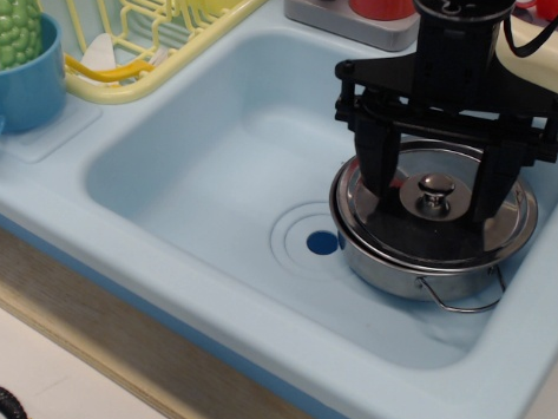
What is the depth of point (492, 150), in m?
0.310
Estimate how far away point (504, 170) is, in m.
0.315
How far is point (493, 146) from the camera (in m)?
0.309
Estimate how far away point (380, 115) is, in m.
0.323
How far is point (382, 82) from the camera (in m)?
0.316
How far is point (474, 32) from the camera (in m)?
0.279
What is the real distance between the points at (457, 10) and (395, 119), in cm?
7.0
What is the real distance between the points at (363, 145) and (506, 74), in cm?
7.0
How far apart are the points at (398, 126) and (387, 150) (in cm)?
1.3
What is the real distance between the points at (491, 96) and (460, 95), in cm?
1.5
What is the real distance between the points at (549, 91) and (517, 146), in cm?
2.7
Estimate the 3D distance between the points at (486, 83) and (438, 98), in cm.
2.5
